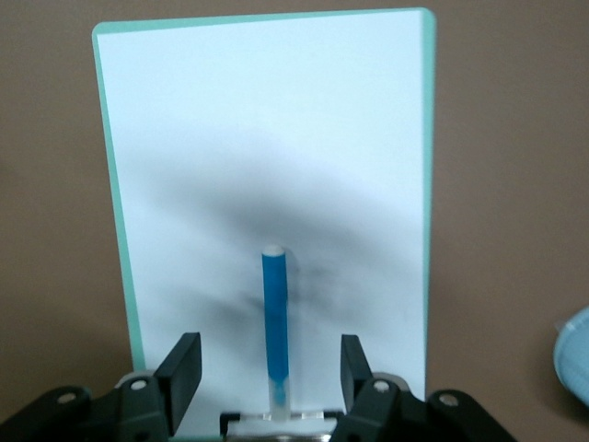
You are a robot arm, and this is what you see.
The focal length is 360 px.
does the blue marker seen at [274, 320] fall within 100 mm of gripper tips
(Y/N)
Y
